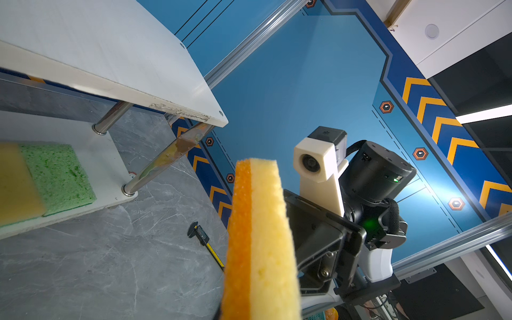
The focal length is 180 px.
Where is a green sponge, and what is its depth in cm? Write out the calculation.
Location: (57, 172)
Edges: (47, 144), (71, 208)
Span in the image = sqrt((71 - 47)**2 + (208 - 144)**2) = 68 px
Real span ~ 11.6 cm
Depth = focal length * real span / span in the image = 180 * 11.6 / 68 = 30.7 cm
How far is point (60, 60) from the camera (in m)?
0.107
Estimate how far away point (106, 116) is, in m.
0.415
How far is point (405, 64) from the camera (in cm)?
64.9
